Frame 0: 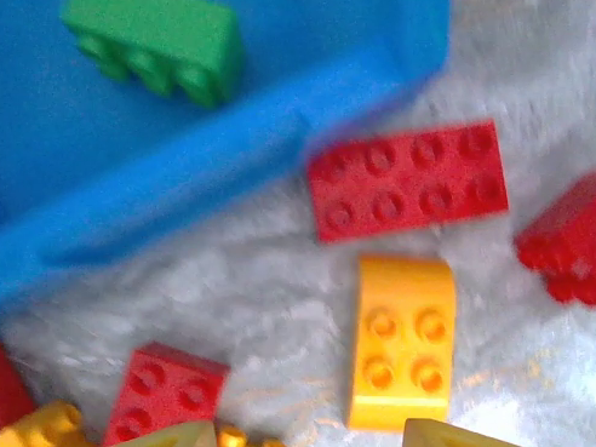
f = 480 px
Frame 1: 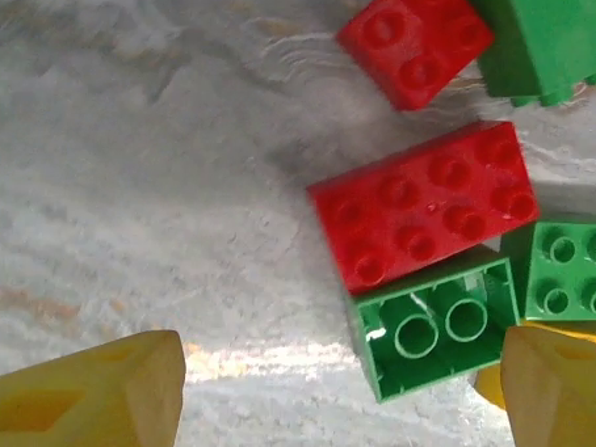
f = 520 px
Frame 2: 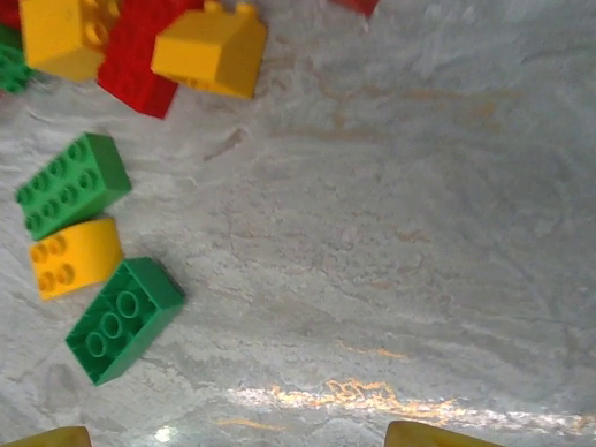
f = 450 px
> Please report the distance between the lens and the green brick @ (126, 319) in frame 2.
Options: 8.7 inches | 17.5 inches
8.7 inches
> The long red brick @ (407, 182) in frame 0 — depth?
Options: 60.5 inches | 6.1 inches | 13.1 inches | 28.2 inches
6.1 inches
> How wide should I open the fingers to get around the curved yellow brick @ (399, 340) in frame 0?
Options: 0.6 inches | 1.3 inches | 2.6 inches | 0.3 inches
1.3 inches
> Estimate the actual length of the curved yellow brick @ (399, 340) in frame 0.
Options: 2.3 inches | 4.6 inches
2.3 inches
